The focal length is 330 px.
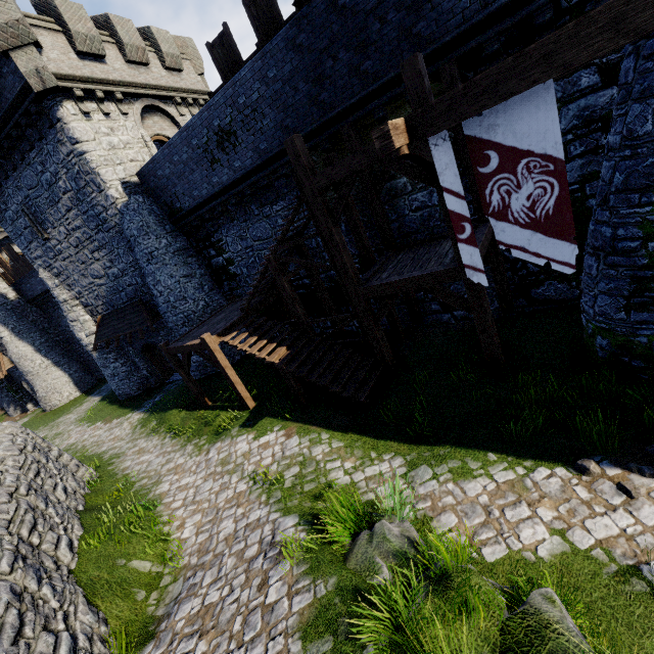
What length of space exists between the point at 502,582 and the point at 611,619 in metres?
1.14

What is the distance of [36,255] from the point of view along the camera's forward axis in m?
18.8

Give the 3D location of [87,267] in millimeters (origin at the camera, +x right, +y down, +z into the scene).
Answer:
(-12996, -3242, 17734)

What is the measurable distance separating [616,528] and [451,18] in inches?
407

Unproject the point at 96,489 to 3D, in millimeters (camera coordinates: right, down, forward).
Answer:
(-7741, 5475, 10984)

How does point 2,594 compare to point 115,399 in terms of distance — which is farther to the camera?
point 115,399

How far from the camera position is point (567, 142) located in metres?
8.04

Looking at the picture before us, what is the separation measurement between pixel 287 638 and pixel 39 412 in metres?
34.8

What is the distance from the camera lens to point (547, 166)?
4551 millimetres

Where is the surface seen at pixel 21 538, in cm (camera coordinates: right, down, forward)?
(-571, 395, 612)

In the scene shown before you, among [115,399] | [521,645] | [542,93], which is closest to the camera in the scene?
[521,645]

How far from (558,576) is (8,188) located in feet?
82.7

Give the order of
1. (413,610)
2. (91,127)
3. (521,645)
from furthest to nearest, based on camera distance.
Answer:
(91,127), (413,610), (521,645)

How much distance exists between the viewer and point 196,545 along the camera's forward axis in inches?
293

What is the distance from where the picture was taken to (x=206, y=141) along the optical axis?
41.2 feet

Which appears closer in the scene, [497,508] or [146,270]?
[497,508]

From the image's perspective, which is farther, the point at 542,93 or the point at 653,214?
the point at 653,214

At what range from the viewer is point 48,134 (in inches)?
557

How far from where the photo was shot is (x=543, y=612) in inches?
127

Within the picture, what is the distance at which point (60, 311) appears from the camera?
2678 centimetres

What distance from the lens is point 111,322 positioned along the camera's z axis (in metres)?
18.7

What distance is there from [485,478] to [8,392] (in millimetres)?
41448

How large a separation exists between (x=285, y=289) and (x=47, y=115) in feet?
43.0
